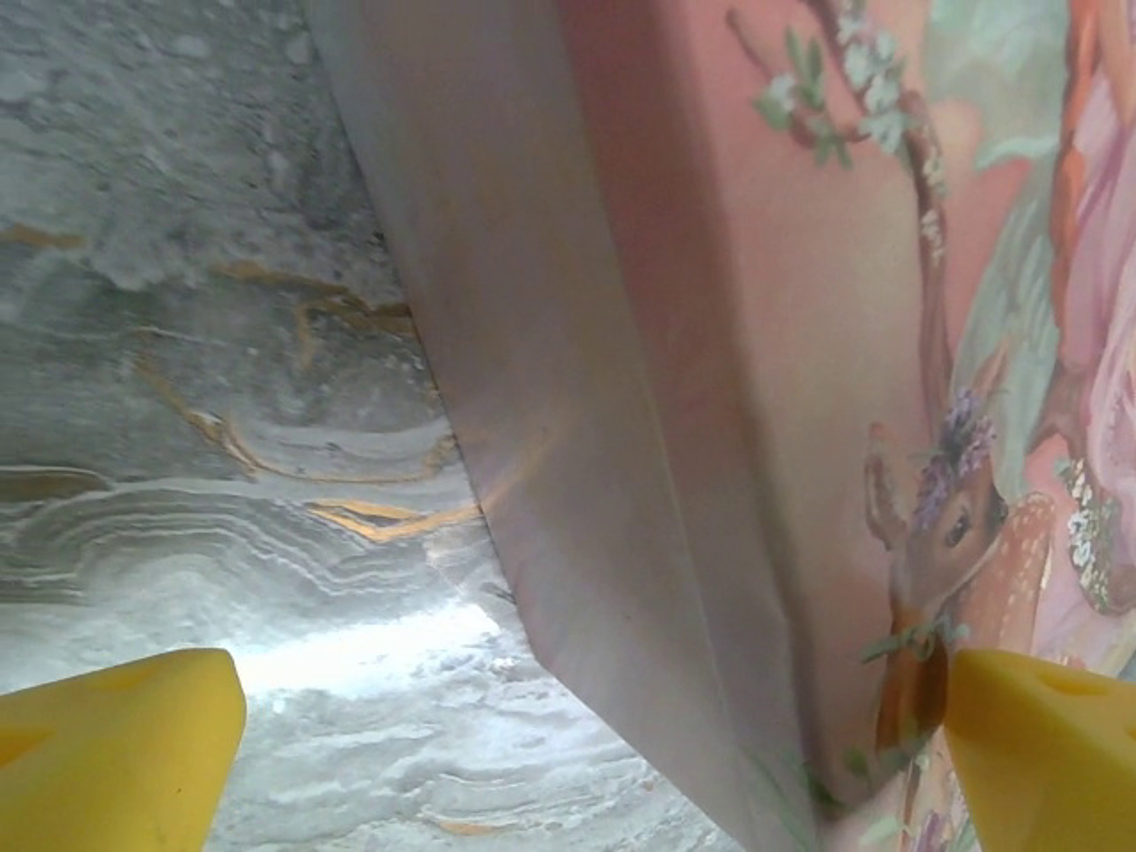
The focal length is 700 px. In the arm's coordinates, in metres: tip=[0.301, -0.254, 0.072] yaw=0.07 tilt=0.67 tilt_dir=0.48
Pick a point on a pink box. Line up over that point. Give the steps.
Pink box: pixel (767, 274)
Going straight down, the gripper lands at: (411, 553)
Error right in the image ~ 0.000 m
Error up in the image ~ 0.053 m
Image right, in the arm's axes = (cos(yaw), sin(yaw)) = (cos(0.07), sin(0.07)) = (0.998, 0.070)
Image up, in the arm's axes = (-sin(yaw), cos(yaw)) = (-0.070, 0.998)
Move = error right * image right + error up * image up = 0.000 * (0.998, 0.070) + 0.053 * (-0.070, 0.998) = (-0.004, 0.053) m
New position = tip + move = (0.301, -0.254) + (-0.004, 0.053) = (0.297, -0.201) m
Distance to move = sqrt((-0.004)**2 + 0.053**2) = 0.053 m
Already lined up (within 0.02 m)? 0.053 >= 0.02, so no
